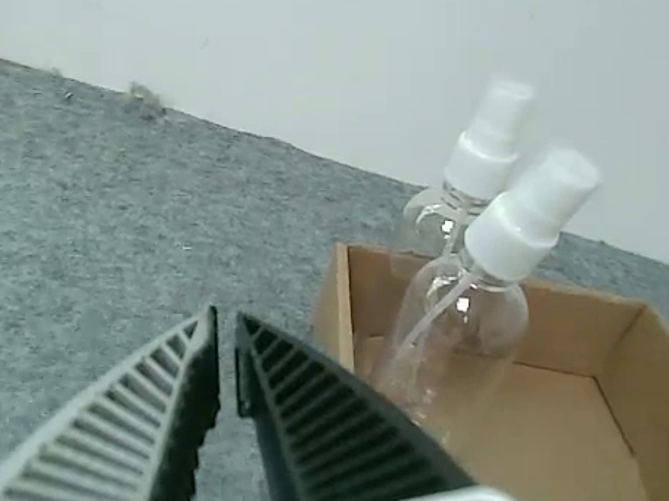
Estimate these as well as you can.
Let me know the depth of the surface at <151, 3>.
48.5 cm.
